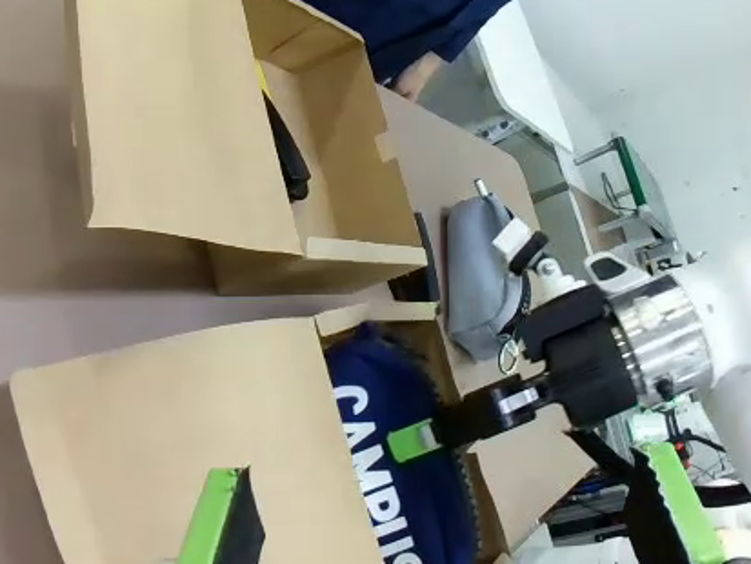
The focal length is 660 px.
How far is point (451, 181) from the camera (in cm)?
91.7
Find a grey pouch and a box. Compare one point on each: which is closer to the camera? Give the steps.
Grey pouch: at (486, 293), depth ≈ 76.1 cm
Box: at (170, 28), depth ≈ 35.2 cm
Comparison: 35.2 < 76.1
Closer to the camera: box
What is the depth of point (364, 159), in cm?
61.3
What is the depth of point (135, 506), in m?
0.288
